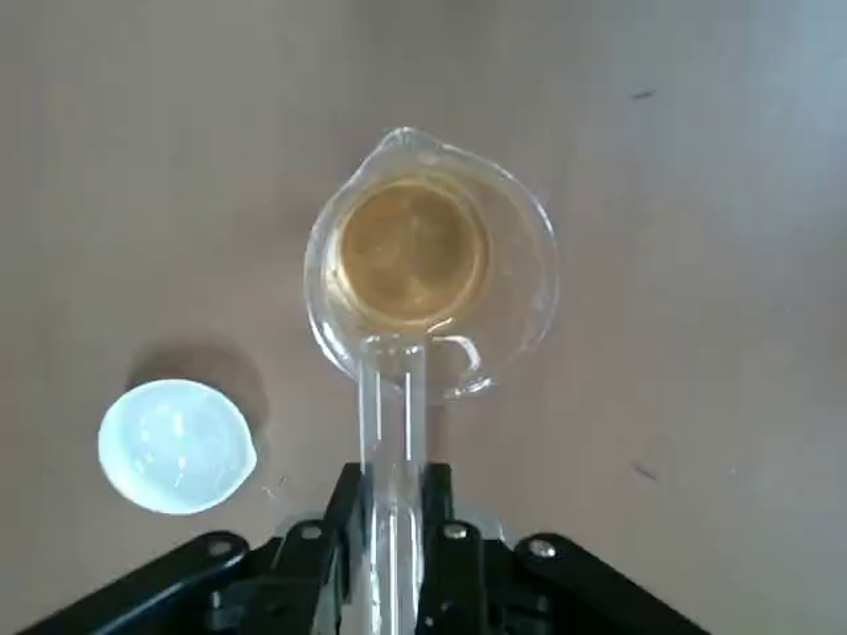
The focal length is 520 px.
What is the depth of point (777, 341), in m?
0.293
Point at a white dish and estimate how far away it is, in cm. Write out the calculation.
Location: (175, 443)
Endpoints: (123, 394), (227, 498)
Size in the image = sqrt((227 - 123)^2 + (498 - 394)^2) = 147 px
Physical size: about 6.7 cm
Depth = focal length * physical size / size in the image = 520 * 6.7 / 147 = 23.7 cm
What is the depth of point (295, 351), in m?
0.253
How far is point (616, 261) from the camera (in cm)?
26.6
